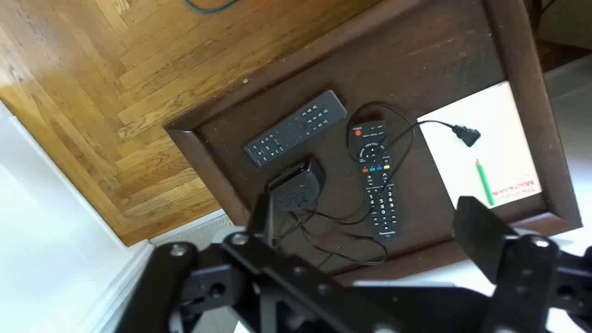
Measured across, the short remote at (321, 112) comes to 4.5 centimeters.
